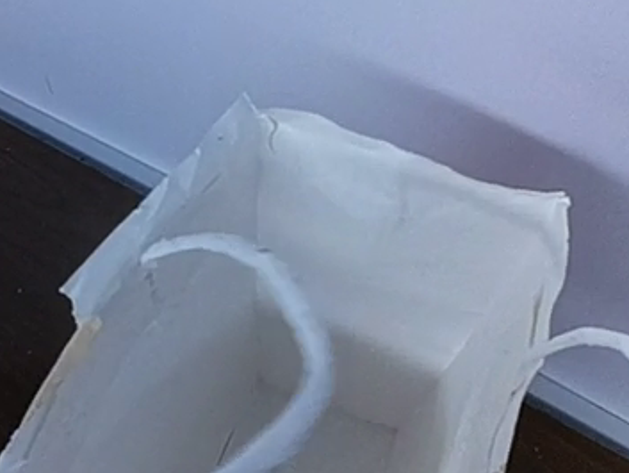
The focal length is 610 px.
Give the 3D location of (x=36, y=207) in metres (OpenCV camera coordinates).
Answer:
(-0.245, -0.028, 0.496)

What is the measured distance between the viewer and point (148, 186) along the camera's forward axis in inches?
20.59

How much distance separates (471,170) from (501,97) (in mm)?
58

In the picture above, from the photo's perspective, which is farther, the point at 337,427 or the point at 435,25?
the point at 337,427

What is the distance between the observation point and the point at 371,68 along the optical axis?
33.8 cm

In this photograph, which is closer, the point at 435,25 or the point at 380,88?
the point at 435,25

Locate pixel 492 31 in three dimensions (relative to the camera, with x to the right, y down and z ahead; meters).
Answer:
(0.088, -0.101, 0.279)

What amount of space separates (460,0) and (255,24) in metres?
0.134

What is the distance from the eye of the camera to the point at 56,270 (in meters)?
0.463

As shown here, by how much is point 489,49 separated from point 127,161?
36.0 cm

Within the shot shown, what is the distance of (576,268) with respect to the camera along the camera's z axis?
35.8 centimetres

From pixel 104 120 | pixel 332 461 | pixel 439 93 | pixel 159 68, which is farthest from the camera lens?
pixel 104 120

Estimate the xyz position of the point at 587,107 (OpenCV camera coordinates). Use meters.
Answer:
(0.137, -0.066, 0.280)

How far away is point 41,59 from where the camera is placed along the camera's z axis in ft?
1.669

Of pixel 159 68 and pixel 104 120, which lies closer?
pixel 159 68

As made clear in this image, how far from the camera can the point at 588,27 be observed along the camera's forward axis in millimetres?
250

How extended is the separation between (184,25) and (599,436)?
1.410 feet

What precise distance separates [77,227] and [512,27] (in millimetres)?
378

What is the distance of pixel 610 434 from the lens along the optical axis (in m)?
0.421

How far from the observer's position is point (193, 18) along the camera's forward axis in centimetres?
37.9

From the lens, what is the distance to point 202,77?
41.9 centimetres

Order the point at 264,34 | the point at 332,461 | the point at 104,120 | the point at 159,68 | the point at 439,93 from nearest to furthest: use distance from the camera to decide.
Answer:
the point at 439,93 < the point at 264,34 < the point at 332,461 < the point at 159,68 < the point at 104,120

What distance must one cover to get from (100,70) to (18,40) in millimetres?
115
